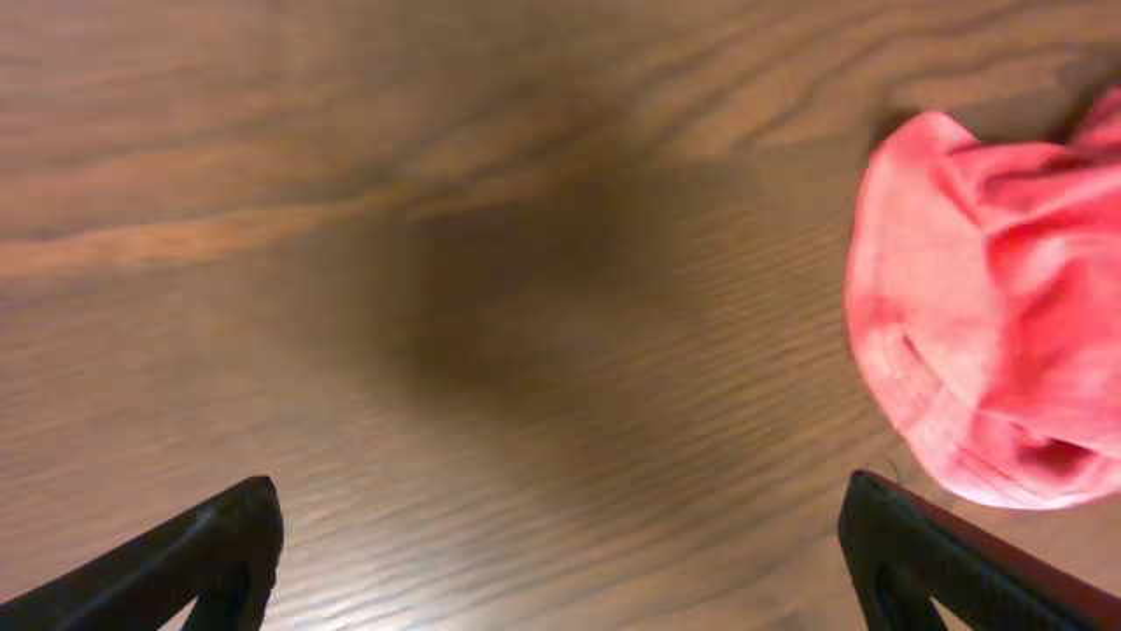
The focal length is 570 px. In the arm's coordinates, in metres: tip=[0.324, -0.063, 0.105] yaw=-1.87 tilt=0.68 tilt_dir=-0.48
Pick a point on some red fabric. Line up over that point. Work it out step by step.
Red fabric: at (983, 291)
Spot straight below the gripper: (510, 485)
Error right in the picture ≈ 0.205 m
Error up in the picture ≈ 0.080 m
Picture right, in the arm's axes = (cos(yaw), sin(yaw)) = (cos(-1.87), sin(-1.87)) = (-0.295, -0.956)
Picture up, in the arm's axes = (-sin(yaw), cos(yaw)) = (0.956, -0.295)
Move = error right × picture right + error up × picture up = 0.205 × (-0.295, -0.956) + 0.080 × (0.956, -0.295) = (0.016, -0.220) m
Target = tip + move = (0.324, -0.063) + (0.016, -0.220) = (0.340, -0.283) m
Distance to move = √(0.016² + (-0.220)²) = 0.221 m
Lined up already (within 0.02 m)? 0.221 ≥ 0.02, so no
